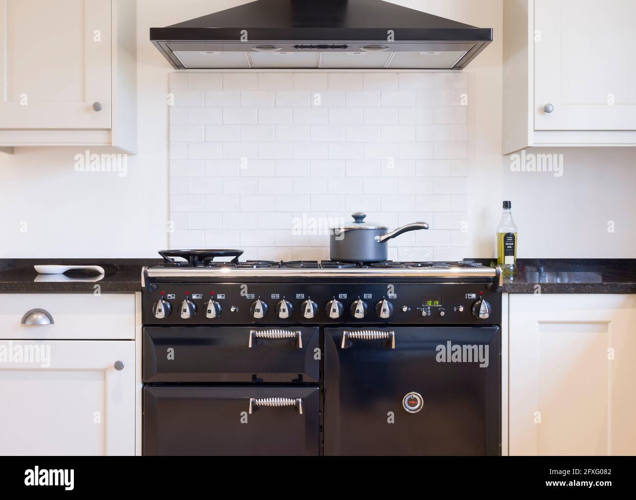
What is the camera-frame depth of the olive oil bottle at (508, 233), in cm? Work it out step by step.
Edges: (506, 200), (506, 274)
Actual size across the view: about 35.2 cm
Apparent size = 274 - 200 = 74 px
Focal length: about 440 px
Depth = focal length * actual size / apparent size = 440 * 35.2 / 74 = 209.3 cm
